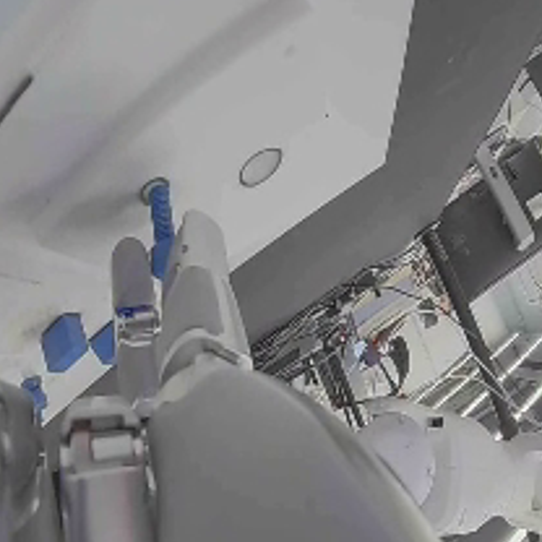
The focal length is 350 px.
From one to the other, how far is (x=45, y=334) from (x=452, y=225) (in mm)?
1386

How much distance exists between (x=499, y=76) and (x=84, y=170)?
282 mm

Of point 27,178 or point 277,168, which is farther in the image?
point 277,168

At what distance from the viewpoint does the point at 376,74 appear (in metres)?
0.16

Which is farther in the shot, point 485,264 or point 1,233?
point 485,264

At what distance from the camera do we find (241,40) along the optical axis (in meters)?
0.10

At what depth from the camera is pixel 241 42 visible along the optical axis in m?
0.10

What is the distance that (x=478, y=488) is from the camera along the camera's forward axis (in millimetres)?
299

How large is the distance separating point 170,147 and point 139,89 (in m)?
0.03

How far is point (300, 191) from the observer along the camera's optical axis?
219 millimetres

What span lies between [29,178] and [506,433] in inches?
27.81

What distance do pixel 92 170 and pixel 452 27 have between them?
6.95 inches

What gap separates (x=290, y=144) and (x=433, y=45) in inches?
3.52

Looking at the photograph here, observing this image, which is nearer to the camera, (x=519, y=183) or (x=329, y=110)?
(x=329, y=110)

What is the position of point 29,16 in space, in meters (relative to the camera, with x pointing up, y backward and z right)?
(0.040, -0.052, -0.044)

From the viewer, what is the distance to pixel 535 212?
44.33 inches

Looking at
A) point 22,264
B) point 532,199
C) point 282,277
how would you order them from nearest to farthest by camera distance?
point 22,264 < point 282,277 < point 532,199

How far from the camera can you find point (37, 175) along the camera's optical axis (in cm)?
9.7

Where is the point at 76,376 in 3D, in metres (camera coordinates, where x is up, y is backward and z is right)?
(-0.064, -0.255, -0.159)

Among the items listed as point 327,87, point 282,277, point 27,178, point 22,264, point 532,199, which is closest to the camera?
point 27,178

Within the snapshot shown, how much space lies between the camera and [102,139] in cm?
10.3

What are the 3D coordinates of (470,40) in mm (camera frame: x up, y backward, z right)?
(112, -176, 114)

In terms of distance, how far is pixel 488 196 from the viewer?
1.21m
